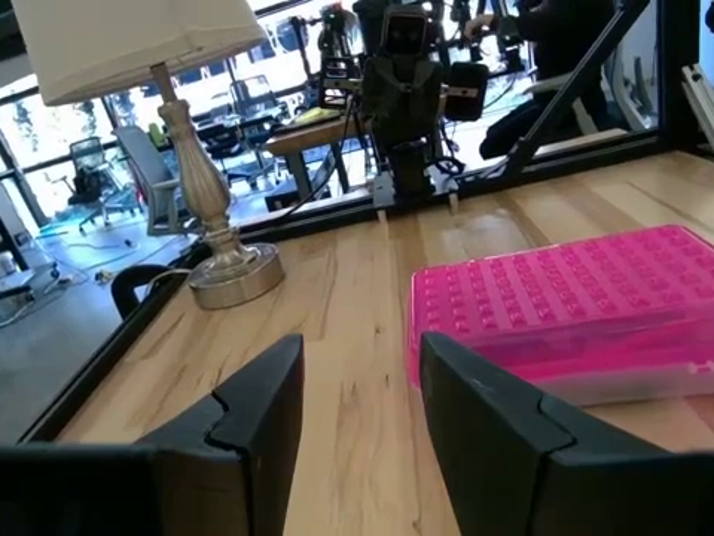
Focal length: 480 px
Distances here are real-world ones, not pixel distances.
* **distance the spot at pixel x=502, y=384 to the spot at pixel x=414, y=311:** 27.1 cm
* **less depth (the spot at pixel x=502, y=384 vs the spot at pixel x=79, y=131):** the spot at pixel x=502, y=384
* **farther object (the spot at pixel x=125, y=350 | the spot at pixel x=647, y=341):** the spot at pixel x=125, y=350
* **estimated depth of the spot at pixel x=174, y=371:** 48.1 cm
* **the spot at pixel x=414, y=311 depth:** 34.9 cm
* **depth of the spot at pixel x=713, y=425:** 28.3 cm
